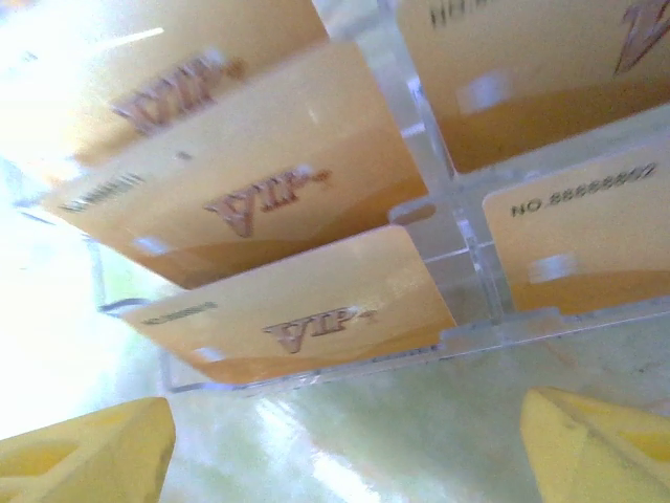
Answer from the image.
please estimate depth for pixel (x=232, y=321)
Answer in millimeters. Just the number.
113
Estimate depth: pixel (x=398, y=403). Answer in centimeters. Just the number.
12.7
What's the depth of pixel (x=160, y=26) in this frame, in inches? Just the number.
3.0
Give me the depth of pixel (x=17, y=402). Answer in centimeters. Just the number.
20.5
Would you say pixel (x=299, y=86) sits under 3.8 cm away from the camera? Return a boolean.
False
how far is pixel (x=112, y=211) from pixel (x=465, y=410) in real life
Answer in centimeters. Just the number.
11.0
